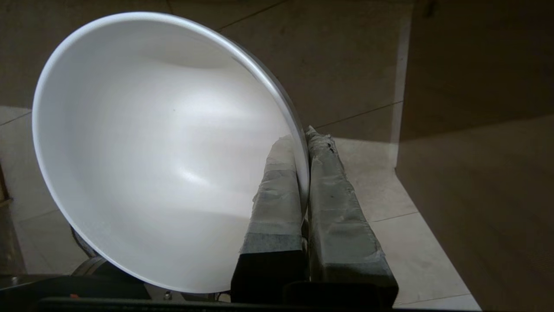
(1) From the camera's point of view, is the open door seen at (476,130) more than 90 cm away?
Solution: Nope.
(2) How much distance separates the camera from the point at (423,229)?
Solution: 86.1 cm.
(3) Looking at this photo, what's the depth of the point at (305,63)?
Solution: 75.3 cm.
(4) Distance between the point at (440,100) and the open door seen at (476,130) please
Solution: 12.4 cm.
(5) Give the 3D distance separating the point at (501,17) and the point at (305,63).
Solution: 48.2 cm.
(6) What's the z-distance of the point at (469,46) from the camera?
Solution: 38.7 cm.
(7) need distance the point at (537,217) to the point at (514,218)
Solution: 3.3 cm.
